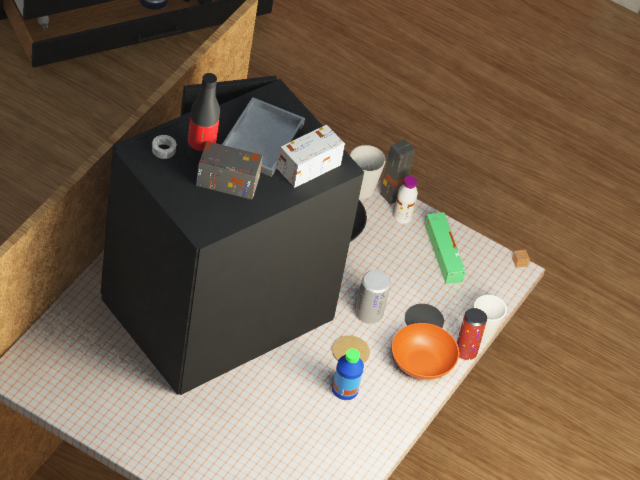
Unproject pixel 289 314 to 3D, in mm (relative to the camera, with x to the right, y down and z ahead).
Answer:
(-68, 167, 5368)

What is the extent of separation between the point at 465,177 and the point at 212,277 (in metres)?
1.828

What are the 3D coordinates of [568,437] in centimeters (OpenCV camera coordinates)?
(64.2, 51.0, 619.8)

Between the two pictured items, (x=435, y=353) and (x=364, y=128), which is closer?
(x=435, y=353)

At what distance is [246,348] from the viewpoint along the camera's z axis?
5356mm

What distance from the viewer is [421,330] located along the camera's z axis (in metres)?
5.486

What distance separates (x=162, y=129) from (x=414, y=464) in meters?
1.364

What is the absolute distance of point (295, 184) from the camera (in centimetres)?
507.6

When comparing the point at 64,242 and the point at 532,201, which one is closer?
the point at 64,242

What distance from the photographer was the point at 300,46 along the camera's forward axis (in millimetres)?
7001

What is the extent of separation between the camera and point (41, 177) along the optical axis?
655.0cm

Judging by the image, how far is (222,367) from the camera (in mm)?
5350

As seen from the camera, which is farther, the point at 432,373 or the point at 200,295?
the point at 432,373

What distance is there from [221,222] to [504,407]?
1.494 m

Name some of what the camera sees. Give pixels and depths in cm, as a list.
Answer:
- can [471, 333]: 540.7 cm
- coaster [424, 315]: 555.0 cm

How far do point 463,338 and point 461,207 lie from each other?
127.8cm

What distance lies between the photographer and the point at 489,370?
6.309 metres

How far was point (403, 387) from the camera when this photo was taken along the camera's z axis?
5.412m
